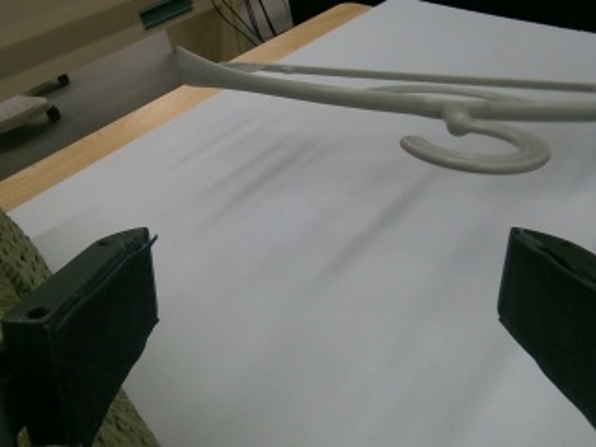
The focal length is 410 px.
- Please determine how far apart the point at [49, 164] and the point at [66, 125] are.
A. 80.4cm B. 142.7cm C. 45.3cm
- B
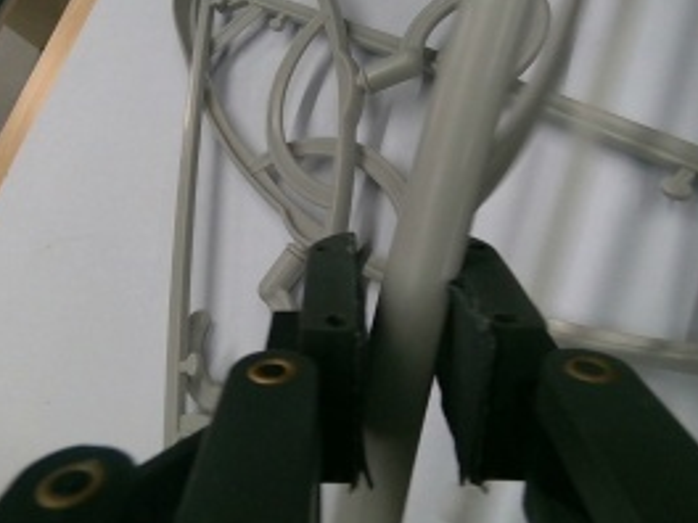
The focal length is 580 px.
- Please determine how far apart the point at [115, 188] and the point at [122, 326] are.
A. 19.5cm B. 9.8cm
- B
